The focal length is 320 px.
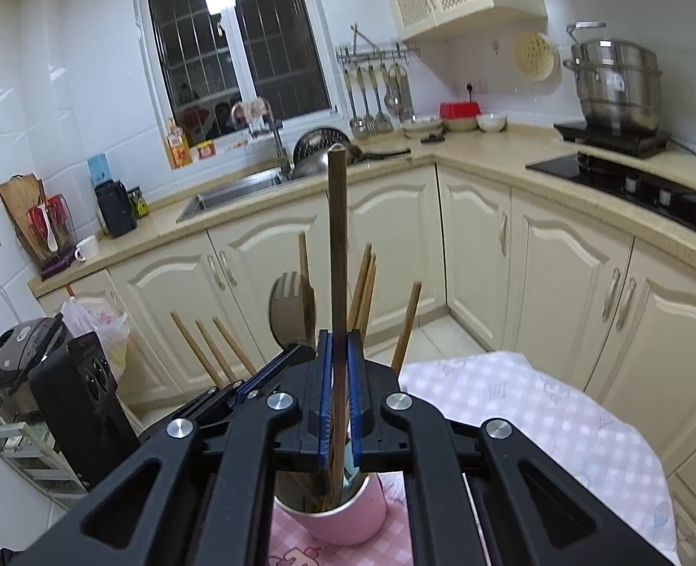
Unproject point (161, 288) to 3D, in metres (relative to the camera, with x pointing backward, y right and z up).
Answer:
(-1.024, -0.670, -0.032)

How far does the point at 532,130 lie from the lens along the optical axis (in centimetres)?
115.5

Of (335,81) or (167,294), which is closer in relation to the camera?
(167,294)

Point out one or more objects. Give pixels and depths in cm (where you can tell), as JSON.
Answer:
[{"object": "pink cup", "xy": [337, 516], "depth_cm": 17.6}, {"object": "chopstick", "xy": [337, 250]}]

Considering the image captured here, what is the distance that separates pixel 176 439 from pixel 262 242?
3.439 ft

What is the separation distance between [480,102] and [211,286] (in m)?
1.57

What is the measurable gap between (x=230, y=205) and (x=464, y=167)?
0.79 m

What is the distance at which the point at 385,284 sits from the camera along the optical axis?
4.264 feet

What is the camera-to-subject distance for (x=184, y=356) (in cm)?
118.6

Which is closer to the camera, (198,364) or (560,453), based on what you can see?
(560,453)

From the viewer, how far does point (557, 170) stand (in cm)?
69.7

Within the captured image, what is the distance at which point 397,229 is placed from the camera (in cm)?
119.8

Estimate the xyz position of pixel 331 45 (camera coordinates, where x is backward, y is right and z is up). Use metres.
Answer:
(-1.274, -0.077, 1.165)

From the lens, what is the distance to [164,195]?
137.0 cm

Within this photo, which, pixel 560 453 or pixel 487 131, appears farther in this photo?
pixel 487 131

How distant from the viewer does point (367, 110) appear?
1474 mm

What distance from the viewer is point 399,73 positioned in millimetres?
1412

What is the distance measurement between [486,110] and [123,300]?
6.205 feet
